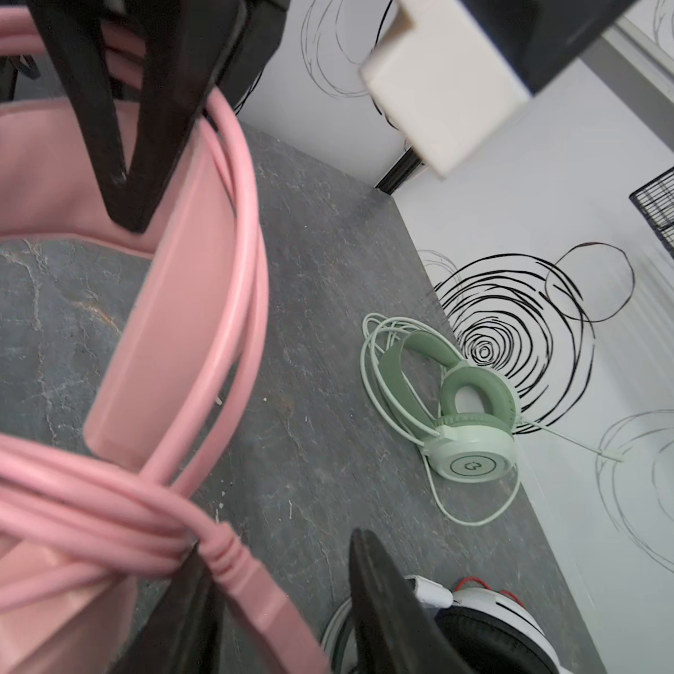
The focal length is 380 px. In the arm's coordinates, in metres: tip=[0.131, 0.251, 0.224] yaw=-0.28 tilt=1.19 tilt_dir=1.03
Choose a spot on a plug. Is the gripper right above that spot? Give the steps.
Plug: at (254, 588)
Where the gripper would land: (96, 605)
Offset right in the image ≈ -0.013 m (measured in the arm's xy plane; from this camera angle, the point appears right of the landing spot)
Offset up in the image ≈ -0.010 m (measured in the arm's xy plane; from this camera angle, the point appears above the landing spot)
Image right, in the arm's axes = (cos(yaw), sin(yaw)) = (cos(-0.28), sin(-0.28)) = (0.961, -0.276)
Image up, in the arm's axes = (-sin(yaw), cos(yaw)) = (0.276, 0.961)
Move = offset right × image right + offset up × image up = -0.013 × (0.961, -0.276) + (-0.010) × (0.276, 0.961) = (-0.015, -0.006) m
New position = tip + move = (0.131, 0.251) + (-0.015, -0.006) = (0.116, 0.245) m
Length of the move = √((-0.015)² + (-0.006)²) = 0.016 m
Lined up (within 0.02 m)? 0.016 < 0.02, so yes
